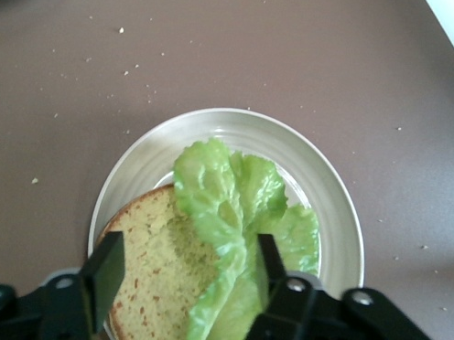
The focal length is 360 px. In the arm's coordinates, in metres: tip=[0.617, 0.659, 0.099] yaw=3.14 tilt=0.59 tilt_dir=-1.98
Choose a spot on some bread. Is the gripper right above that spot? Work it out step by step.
Bread: pixel (171, 270)
Going straight down, the gripper lands at: (171, 258)
Gap right in the image ≈ 0.001 m
Gap up in the image ≈ -0.007 m
Image right, in the arm's axes = (cos(yaw), sin(yaw)) = (cos(3.14), sin(3.14)) = (-1.000, 0.002)
Image up, in the arm's axes = (-sin(yaw), cos(yaw)) = (-0.002, -1.000)
Move = gap right × image right + gap up × image up = 0.001 × (-1.000, 0.002) + (-0.007) × (-0.002, -1.000) = (-0.001, 0.007) m
Target = tip + move = (0.617, 0.659) + (-0.001, 0.007) = (0.616, 0.666) m
Length of the move = √((-0.001)² + 0.007²) = 0.007 m
Lined up (within 0.02 m)? 0.007 < 0.02, so yes
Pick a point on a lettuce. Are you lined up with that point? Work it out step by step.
Lettuce: pixel (230, 193)
Going straight down, the gripper lands at: (171, 258)
Gap right in the image ≈ 0.037 m
Gap up in the image ≈ 0.041 m
Image right, in the arm's axes = (cos(yaw), sin(yaw)) = (cos(3.14), sin(3.14)) = (-1.000, 0.002)
Image up, in the arm's axes = (-sin(yaw), cos(yaw)) = (-0.002, -1.000)
Move = gap right × image right + gap up × image up = 0.037 × (-1.000, 0.002) + 0.041 × (-0.002, -1.000) = (-0.037, -0.041) m
Target = tip + move = (0.617, 0.659) + (-0.037, -0.041) = (0.580, 0.618) m
Length of the move = √((-0.037)² + (-0.041)²) = 0.055 m
Lined up (within 0.02 m)? 0.055 ≥ 0.02, so no
